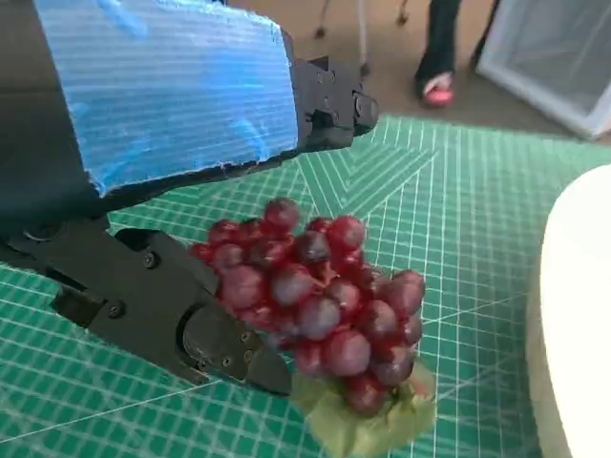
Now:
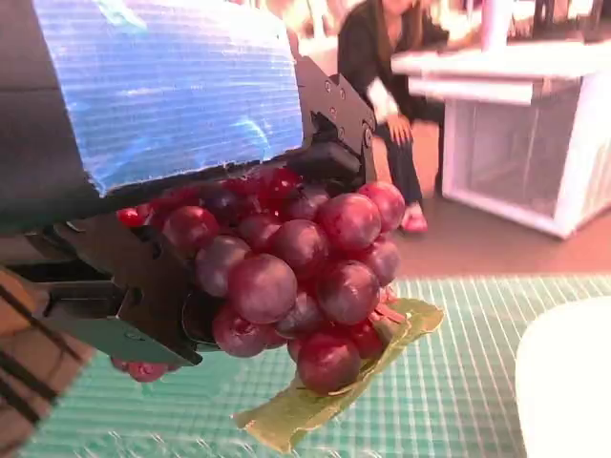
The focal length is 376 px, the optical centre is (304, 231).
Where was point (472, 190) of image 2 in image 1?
[510, 70]
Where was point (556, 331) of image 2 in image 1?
[592, 184]
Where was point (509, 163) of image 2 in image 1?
[564, 42]
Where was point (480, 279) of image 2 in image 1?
[509, 133]
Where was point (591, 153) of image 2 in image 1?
out of view
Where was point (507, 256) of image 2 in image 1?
hidden
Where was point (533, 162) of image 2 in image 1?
[593, 44]
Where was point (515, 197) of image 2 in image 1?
[555, 84]
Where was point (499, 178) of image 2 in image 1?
[546, 60]
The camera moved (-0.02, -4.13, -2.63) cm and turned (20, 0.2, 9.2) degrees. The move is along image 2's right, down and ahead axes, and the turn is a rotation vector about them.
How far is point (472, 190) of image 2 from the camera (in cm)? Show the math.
Same point in image 1: (510, 70)
Lens distortion: small
Without the rotation = (510, 70) rotated by (-20, -0.2, -9.2) degrees = (474, 183)
Shift in y = 183 − 190 = -7 px, too small to triangulate
Depth ≈ 167.0 cm
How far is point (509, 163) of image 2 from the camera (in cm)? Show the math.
Same point in image 1: (564, 42)
Lens distortion: small
Without the rotation = (564, 42) rotated by (-20, -0.2, -9.2) degrees = (513, 154)
Shift in y = 154 − 163 = -9 px, too small to triangulate
Depth ≈ 148.9 cm
